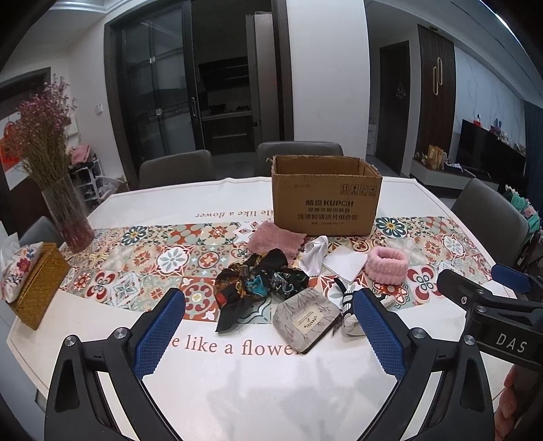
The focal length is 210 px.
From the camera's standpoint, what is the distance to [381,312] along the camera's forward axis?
3.26 inches

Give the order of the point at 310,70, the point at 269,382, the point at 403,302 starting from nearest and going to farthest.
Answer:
1. the point at 269,382
2. the point at 403,302
3. the point at 310,70

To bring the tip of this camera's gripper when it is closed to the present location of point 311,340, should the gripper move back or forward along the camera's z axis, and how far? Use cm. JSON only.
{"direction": "forward", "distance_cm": 14.2}

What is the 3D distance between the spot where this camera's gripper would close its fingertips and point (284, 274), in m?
0.224

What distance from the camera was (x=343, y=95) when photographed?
4.007 feet

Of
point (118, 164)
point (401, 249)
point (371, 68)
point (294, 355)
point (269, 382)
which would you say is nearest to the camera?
point (269, 382)

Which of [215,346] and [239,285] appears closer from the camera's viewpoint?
[215,346]

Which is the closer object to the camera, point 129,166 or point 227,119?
point 129,166

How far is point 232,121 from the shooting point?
3092 millimetres

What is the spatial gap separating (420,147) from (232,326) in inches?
115.24

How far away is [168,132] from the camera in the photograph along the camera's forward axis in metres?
1.509

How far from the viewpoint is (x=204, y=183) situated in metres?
0.787

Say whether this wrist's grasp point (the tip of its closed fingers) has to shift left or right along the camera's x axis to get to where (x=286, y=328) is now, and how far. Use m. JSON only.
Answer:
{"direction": "right", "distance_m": 0.025}

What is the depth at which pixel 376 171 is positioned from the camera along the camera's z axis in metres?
0.408

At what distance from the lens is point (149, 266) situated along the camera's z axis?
1.389ft

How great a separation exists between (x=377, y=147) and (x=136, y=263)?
3.952 metres

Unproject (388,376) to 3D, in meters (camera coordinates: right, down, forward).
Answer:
(0.173, 0.213, 0.212)

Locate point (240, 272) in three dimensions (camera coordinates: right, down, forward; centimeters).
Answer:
(-5.2, 7.4, 36.5)

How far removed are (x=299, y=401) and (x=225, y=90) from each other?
12.923 feet

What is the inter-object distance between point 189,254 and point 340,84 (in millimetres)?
1493

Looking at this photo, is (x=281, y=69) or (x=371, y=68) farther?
(x=371, y=68)

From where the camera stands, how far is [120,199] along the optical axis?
0.759m

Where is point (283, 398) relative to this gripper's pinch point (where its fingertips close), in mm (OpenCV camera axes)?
(19, 189, 82)

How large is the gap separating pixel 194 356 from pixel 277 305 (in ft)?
0.536

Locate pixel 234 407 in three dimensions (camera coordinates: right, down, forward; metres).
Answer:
(-0.047, 0.237, 0.201)

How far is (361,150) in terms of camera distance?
1.468m

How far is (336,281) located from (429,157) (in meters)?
2.658
